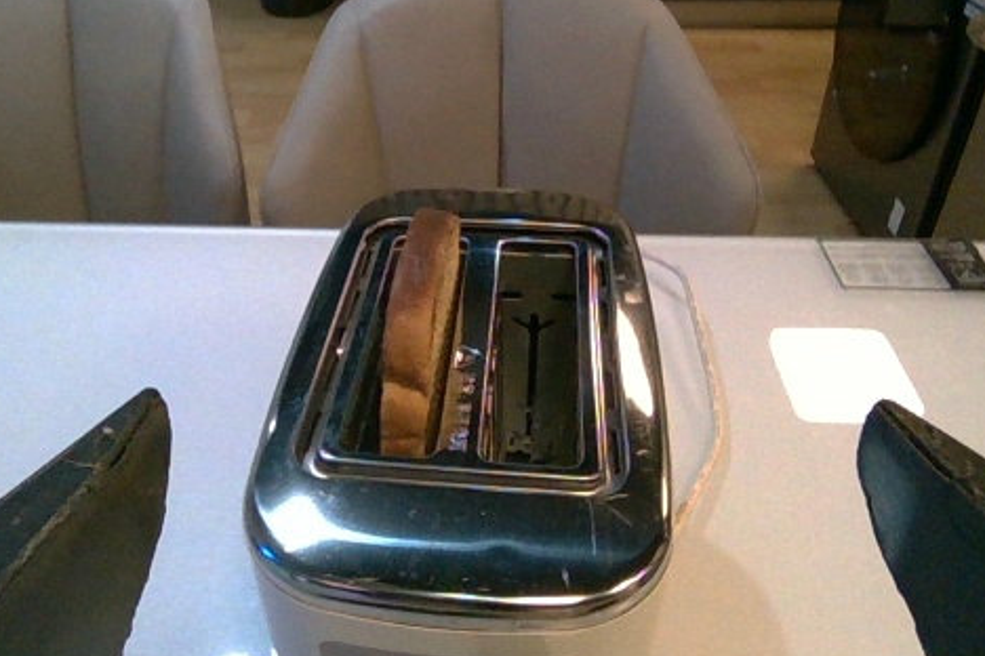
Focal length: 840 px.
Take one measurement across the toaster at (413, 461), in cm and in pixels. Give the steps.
Physical span ≈ 14.6 cm
Endpoints: (253, 461), (668, 461)
Span in the image = 668 − 253 = 415 px
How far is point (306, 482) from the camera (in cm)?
28.6
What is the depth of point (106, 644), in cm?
8.5
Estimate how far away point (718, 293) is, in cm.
68.0
